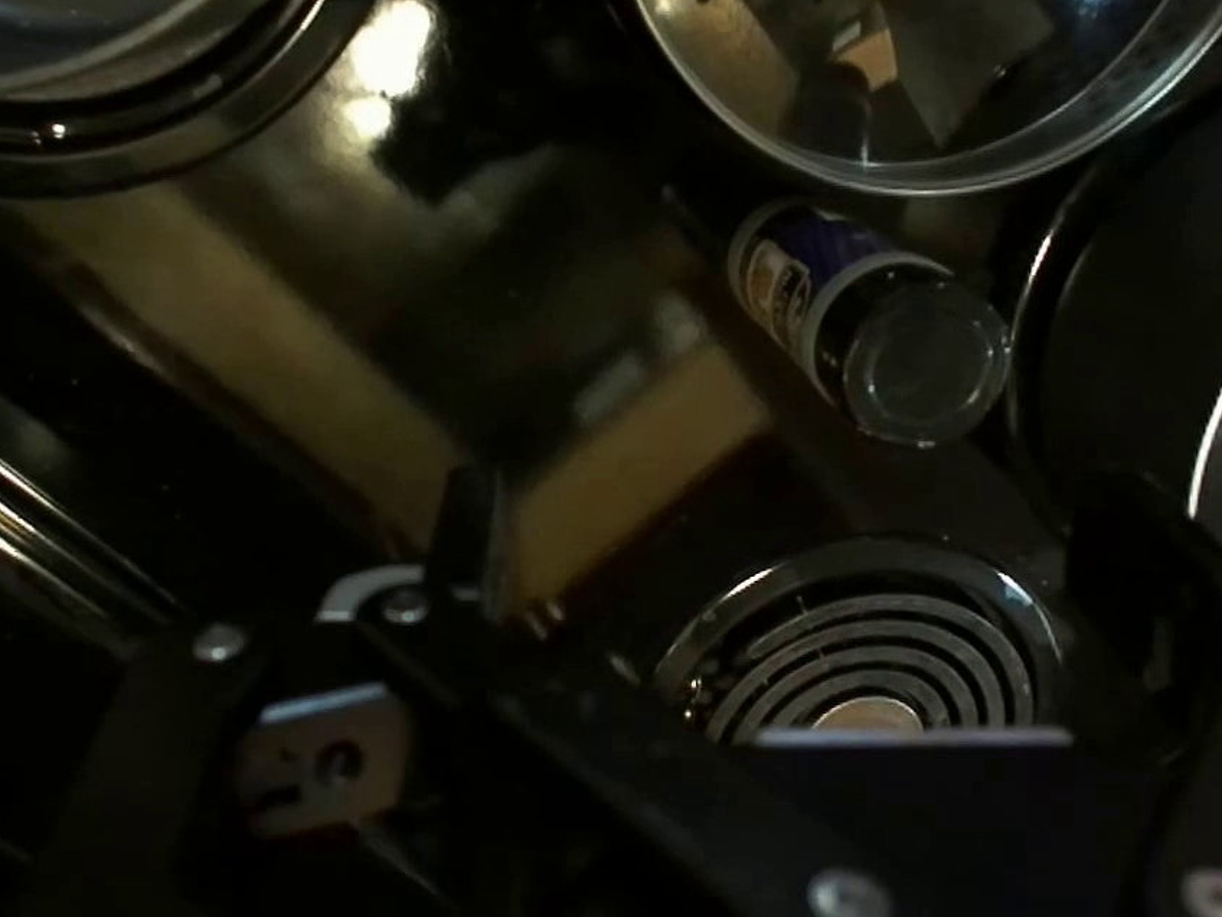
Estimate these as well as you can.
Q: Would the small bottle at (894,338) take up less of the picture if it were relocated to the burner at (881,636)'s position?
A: yes
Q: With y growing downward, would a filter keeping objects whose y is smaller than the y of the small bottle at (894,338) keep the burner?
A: no
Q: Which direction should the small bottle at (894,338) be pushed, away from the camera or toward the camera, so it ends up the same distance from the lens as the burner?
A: away from the camera
